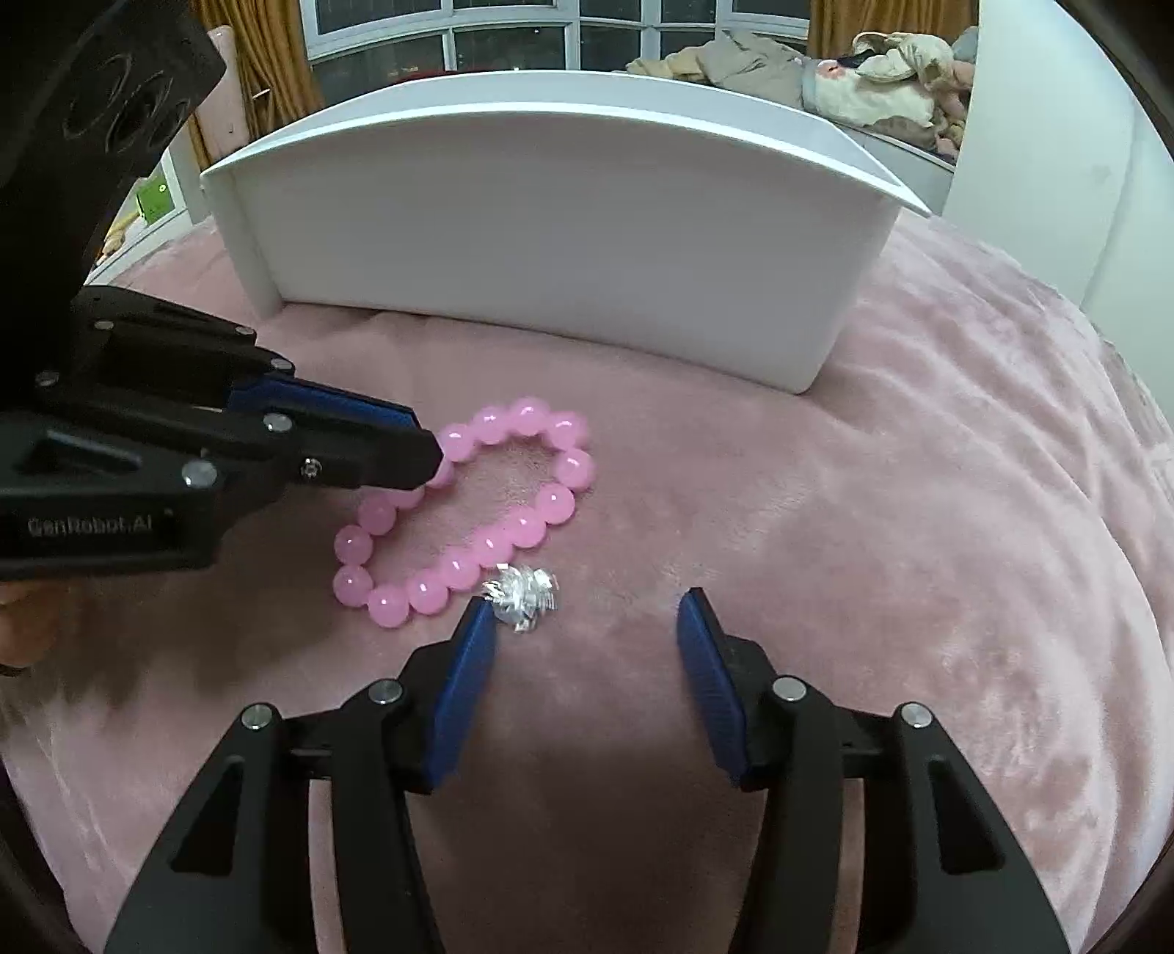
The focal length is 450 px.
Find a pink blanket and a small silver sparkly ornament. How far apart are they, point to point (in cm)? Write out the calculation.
Pink blanket: pixel (918, 514), depth ≈ 11.3 cm
Small silver sparkly ornament: pixel (523, 591), depth ≈ 11.2 cm
Gap in the image plane ≈ 12.1 cm
Depth gap = 11.3 - 11.2 = 0.1 cm
Total distance = sqrt(gap in the image plane^2 + depth gap^2) = sqrt(12.1^2 + 0.1^2) = 12.1 cm
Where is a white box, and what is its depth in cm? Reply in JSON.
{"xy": [558, 221], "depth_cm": 12.7}
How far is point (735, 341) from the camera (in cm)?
14.9
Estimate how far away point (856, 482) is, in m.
0.122
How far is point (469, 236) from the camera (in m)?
0.140
